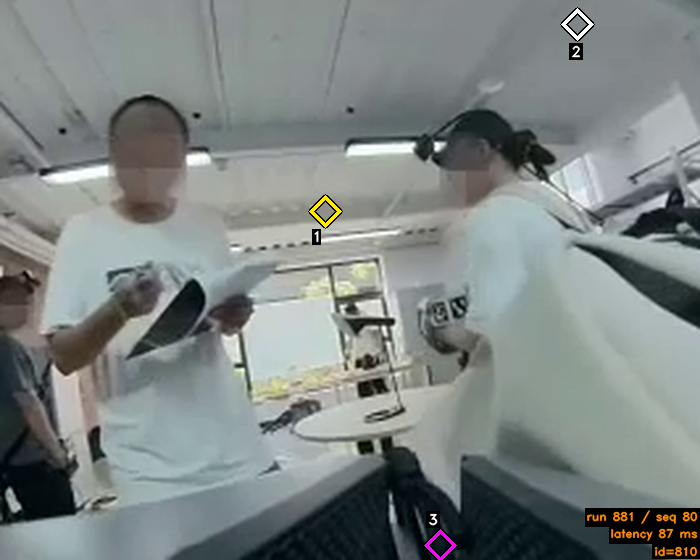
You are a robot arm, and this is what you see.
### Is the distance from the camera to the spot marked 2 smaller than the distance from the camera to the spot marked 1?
Yes

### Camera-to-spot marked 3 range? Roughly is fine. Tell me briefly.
0.1 meters, roughly.

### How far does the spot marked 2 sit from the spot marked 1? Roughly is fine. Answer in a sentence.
I get 3.1 meters.

